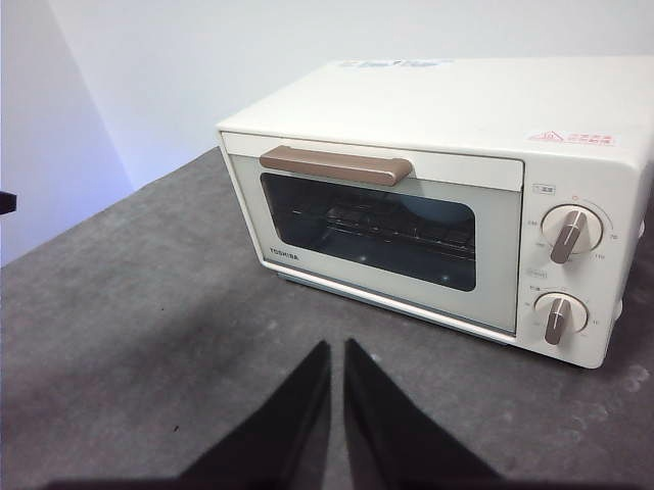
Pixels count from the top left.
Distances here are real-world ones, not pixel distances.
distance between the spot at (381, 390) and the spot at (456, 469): 2.6 cm
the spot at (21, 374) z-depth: 50.1 cm
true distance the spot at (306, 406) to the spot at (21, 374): 54.5 cm
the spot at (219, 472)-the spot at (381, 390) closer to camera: The spot at (219, 472)
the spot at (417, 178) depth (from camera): 34.9 cm
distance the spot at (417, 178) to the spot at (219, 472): 30.4 cm
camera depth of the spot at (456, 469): 6.8 cm
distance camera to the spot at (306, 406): 8.6 cm
